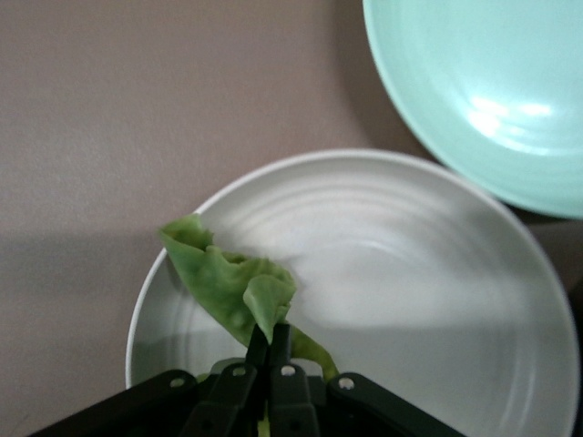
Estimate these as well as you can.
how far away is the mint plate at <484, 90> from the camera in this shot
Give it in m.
0.166 metres
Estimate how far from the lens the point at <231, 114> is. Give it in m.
0.176 metres
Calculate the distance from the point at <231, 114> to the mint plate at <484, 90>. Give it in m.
0.122 metres
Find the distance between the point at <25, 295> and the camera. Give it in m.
0.184 metres
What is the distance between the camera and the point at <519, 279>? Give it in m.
0.157 metres
